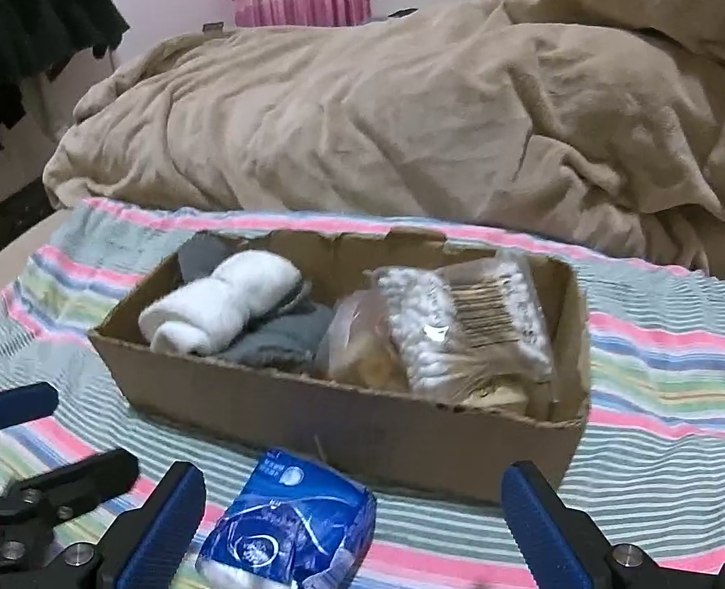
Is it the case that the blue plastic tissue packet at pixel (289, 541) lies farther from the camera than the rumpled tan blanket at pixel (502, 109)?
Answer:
No.
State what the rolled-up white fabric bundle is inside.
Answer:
The open cardboard box.
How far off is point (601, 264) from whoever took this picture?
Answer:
316 mm.
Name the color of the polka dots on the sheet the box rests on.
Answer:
No polka dots; the sheet is striped.
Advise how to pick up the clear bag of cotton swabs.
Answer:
Grip the bag gently across its middle and lift it straight up so the thin plastic doesn't tear.
